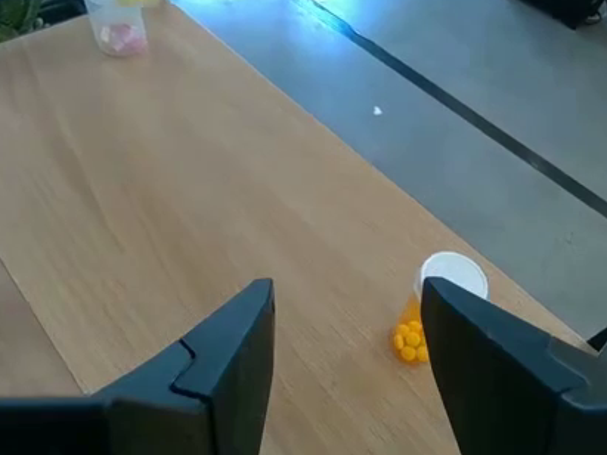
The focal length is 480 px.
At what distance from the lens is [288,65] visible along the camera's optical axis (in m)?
1.828

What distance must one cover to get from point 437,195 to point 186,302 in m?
1.389

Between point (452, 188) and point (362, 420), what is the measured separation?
4.695ft

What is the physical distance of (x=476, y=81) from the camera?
1883 millimetres

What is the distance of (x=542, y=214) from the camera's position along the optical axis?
1.523 m

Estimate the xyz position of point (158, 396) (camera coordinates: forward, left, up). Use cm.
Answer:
(5.8, 1.7, -2.0)

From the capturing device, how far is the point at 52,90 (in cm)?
30.8

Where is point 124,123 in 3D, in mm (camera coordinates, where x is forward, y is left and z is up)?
(296, 110, 65)

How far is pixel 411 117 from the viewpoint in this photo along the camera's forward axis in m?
1.726

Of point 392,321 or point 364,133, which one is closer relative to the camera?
point 392,321

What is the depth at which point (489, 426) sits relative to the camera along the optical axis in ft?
0.252

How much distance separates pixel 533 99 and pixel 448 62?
1.206ft

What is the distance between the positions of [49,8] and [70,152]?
0.352 m

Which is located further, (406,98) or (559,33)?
(559,33)

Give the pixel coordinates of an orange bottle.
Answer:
(412,336)

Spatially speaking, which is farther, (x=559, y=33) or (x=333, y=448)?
(x=559, y=33)

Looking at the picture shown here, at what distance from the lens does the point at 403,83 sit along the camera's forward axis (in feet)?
6.014

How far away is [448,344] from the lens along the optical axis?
0.300ft
